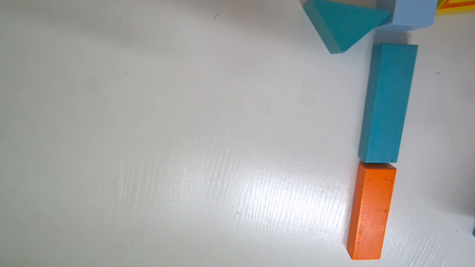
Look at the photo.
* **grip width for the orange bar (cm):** 3
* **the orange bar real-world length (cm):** 9
